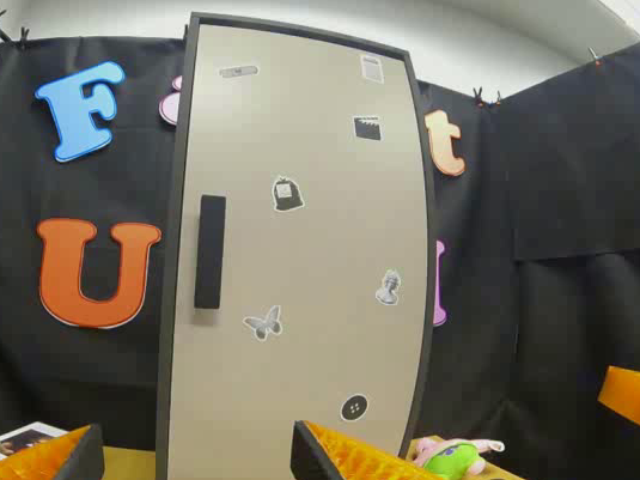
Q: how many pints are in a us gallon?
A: 8 pints
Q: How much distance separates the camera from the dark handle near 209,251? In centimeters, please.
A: 43.6 cm
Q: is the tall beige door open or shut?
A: it looks shut.
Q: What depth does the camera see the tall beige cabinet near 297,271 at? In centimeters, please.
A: 47.9 cm
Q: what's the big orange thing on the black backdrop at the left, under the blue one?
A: it's a large letter u.
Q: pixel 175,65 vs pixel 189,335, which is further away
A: pixel 175,65
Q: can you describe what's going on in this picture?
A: a tall beige panel with a dark frame, a dark handle and small black and white stickers stands in front of black fabric. colorful letters are stuck on the fabric on both sides, and there's a pink and green item near the bottom right. orange and black gripper parts poke in along the bottom edge.
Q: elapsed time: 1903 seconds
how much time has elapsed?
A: 1903 seconds have elapsed.
